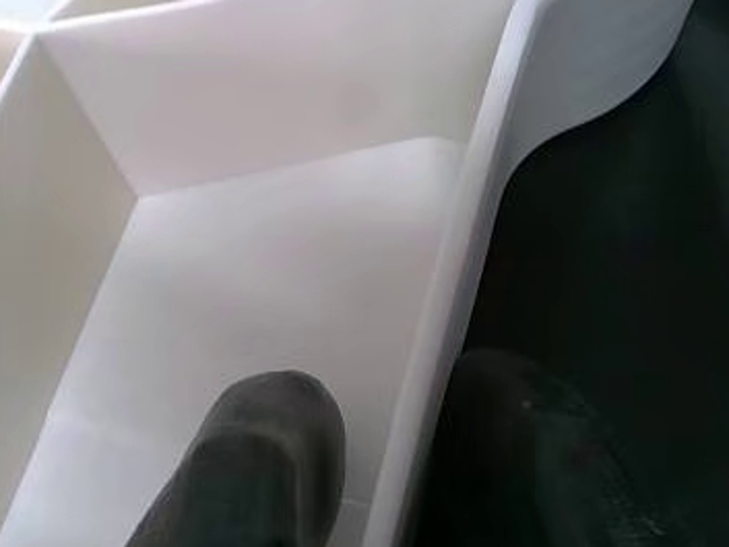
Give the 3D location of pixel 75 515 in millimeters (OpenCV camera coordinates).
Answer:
(-42, 35, 117)

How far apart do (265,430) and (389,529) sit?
1.4 cm

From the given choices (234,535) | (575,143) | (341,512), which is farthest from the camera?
(575,143)

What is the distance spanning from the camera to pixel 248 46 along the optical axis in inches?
4.72

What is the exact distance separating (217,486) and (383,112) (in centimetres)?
7.5

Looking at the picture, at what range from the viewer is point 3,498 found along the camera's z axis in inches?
4.66

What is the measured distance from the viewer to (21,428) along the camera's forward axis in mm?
121

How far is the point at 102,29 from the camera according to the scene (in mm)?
116

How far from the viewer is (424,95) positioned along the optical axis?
0.124 metres

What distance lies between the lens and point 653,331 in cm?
11.0

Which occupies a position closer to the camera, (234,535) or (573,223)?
(234,535)

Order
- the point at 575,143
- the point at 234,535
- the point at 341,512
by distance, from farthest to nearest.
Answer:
the point at 575,143
the point at 341,512
the point at 234,535

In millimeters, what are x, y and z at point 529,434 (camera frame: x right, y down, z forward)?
(14, 14, 73)

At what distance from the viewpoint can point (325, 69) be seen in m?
0.122

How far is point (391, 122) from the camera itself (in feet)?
0.426

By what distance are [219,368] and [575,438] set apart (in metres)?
0.066

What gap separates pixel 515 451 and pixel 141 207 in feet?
0.296

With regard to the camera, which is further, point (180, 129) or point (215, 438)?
point (180, 129)

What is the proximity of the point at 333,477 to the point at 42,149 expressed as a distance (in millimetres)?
69

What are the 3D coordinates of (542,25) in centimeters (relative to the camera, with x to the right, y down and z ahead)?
(2.0, -2.8, 10.1)

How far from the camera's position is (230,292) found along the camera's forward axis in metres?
0.132

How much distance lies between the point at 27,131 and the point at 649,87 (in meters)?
0.090

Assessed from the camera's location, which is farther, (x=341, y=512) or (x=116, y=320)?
(x=116, y=320)
